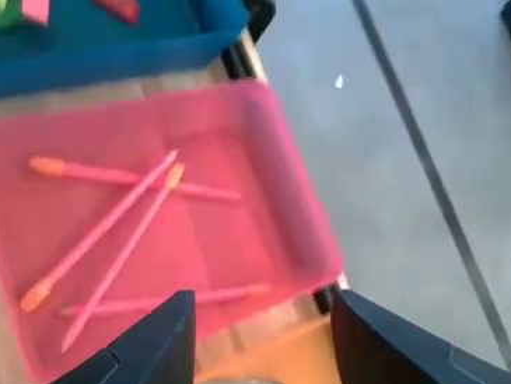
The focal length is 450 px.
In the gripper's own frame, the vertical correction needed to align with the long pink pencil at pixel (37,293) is 4.2 inches down.
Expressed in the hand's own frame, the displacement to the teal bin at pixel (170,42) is 2.3 inches to the left, 2.8 inches up and 12.5 inches forward.
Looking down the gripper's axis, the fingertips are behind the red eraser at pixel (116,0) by 14.9 inches.
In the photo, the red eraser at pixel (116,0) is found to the left of the gripper.
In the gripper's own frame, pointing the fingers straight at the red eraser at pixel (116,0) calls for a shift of 4.6 inches to the left and 4.3 inches up.
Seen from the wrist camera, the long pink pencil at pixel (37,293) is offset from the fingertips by 6.0 inches to the left.
